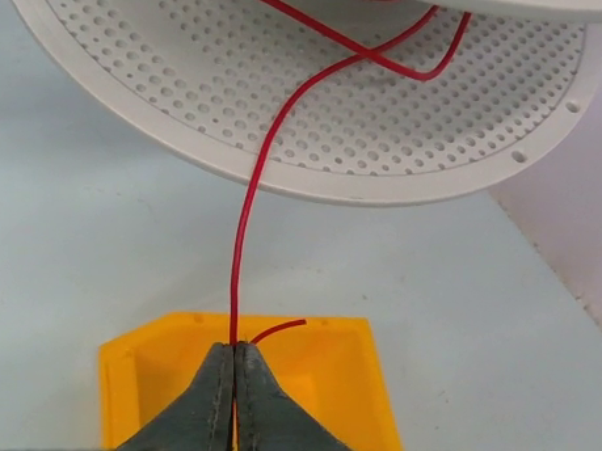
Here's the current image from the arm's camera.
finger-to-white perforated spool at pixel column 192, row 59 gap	8.1 centimetres
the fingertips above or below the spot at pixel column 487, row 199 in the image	below
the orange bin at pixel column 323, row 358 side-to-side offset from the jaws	right 6.3 centimetres
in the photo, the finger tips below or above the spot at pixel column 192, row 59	below
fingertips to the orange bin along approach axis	14.0 centimetres
